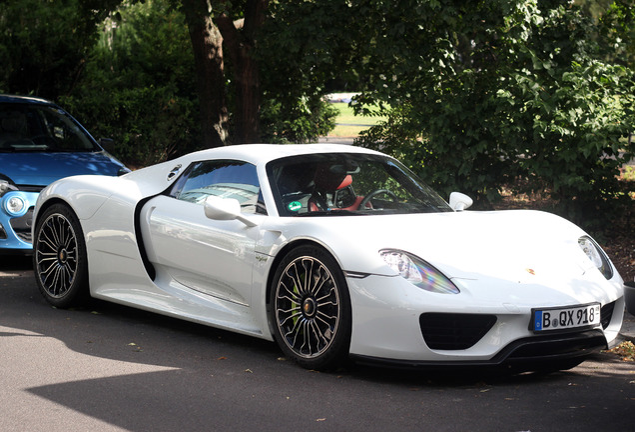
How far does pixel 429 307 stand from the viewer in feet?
17.3

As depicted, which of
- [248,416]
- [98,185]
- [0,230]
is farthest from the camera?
[0,230]

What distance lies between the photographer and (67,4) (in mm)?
19328

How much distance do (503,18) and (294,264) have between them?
533 centimetres

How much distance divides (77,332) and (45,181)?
2.90 meters

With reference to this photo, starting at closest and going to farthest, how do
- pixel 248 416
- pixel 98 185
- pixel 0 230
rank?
pixel 248 416 → pixel 98 185 → pixel 0 230

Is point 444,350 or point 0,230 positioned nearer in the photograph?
point 444,350

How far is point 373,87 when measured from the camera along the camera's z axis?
38.4 feet

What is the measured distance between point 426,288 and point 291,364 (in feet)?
3.83

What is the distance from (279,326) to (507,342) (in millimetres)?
1477

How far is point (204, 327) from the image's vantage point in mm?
7258

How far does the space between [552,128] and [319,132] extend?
1037 centimetres

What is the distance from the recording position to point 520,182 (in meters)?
10.8

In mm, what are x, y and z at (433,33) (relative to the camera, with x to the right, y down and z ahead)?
(1302, -2040, 10617)

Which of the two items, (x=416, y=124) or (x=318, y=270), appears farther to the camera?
(x=416, y=124)

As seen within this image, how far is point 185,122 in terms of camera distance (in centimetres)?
1822

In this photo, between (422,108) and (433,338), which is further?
(422,108)

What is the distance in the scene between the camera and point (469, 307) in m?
5.24

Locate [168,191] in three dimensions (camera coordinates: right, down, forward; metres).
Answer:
(-1.14, -0.19, 7.21)

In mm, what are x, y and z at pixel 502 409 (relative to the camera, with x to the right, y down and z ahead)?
(974, 1016, 4988)

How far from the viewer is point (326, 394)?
209 inches

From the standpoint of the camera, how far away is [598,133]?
31.3 ft

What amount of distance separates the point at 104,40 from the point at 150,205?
58.7 ft
